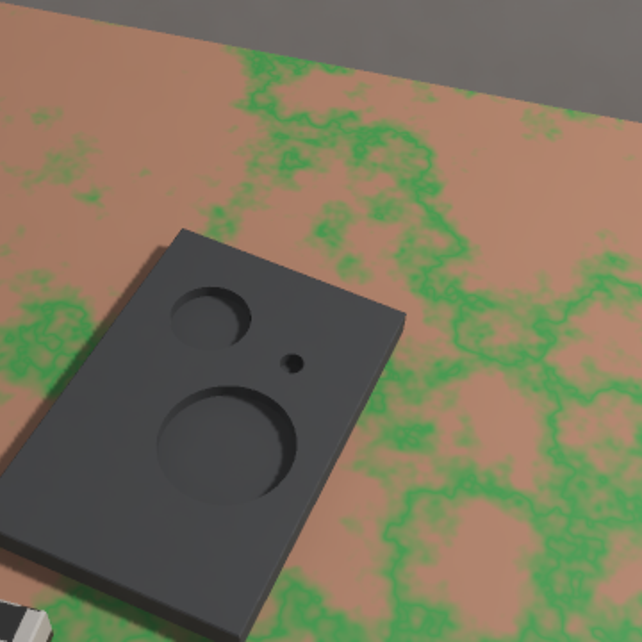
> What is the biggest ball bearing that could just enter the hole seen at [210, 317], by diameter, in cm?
3
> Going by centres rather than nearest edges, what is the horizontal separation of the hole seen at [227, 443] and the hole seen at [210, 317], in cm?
5
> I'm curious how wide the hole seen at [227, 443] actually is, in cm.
4
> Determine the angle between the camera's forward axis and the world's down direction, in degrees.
38
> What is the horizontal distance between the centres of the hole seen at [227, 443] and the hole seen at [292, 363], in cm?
4
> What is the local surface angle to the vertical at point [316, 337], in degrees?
90
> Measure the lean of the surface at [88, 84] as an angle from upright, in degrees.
90
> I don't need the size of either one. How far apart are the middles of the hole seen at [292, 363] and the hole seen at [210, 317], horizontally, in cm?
3
